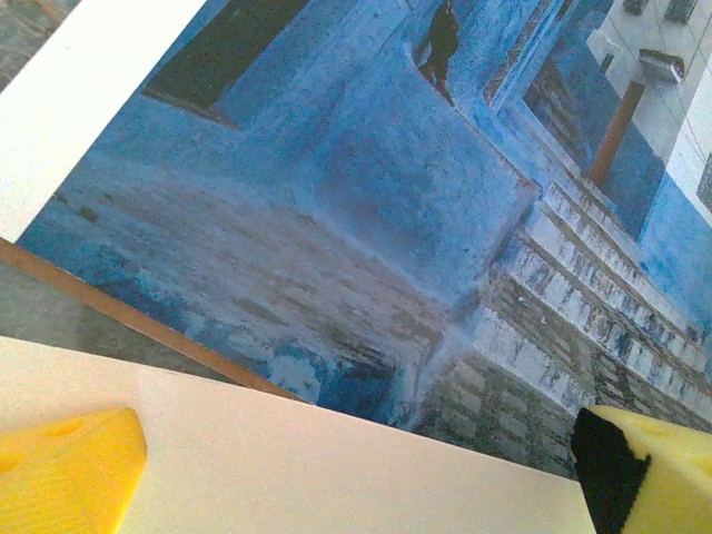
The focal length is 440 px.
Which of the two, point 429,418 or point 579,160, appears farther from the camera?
point 579,160

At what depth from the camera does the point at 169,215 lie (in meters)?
0.096

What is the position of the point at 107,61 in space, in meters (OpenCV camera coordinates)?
(-0.050, -0.042, 0.089)

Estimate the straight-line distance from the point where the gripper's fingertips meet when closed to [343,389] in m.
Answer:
0.019

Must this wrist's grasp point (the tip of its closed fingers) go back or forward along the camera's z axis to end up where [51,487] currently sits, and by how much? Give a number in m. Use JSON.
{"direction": "back", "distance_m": 0.024}

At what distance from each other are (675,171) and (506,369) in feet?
0.357

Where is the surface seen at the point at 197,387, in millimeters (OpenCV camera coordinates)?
(-35, 27, 99)

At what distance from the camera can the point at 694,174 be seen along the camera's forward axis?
17.3 cm

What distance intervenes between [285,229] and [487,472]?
9.5 centimetres

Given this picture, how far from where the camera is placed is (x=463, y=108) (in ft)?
0.410

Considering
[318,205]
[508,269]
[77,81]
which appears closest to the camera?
[77,81]

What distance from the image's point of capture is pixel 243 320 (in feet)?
0.335

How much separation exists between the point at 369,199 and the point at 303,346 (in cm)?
4.1

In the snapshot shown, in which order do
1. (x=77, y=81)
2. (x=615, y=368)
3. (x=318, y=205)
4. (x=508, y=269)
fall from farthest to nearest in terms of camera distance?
(x=615, y=368), (x=508, y=269), (x=318, y=205), (x=77, y=81)

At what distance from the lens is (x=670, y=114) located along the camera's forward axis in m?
0.166

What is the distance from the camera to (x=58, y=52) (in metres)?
0.086

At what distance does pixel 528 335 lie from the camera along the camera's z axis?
137 millimetres

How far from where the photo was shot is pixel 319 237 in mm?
108

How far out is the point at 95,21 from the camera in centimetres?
8.8

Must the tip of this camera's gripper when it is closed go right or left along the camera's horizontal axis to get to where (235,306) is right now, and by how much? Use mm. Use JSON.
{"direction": "left", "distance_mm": 28}

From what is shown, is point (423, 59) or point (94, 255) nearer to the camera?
point (94, 255)

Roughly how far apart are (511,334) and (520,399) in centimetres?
2.1

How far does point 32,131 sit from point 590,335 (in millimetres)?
165

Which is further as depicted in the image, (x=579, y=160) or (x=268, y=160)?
(x=579, y=160)

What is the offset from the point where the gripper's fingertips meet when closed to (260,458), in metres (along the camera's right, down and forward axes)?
(-0.023, 0.011, 0.011)

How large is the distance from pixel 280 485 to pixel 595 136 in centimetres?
14.7

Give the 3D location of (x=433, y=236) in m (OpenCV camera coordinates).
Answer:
(0.023, -0.009, 0.121)
